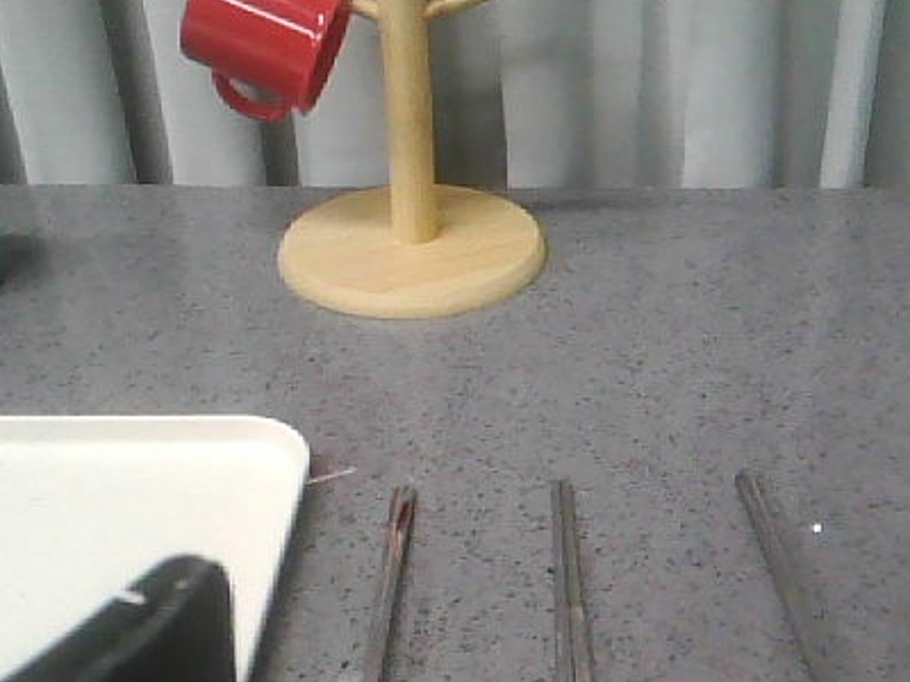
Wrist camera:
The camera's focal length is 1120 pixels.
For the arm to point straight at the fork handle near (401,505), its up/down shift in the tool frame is 0.16 m down.
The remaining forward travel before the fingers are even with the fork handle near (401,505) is 0.29 m.
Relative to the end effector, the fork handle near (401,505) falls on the left.
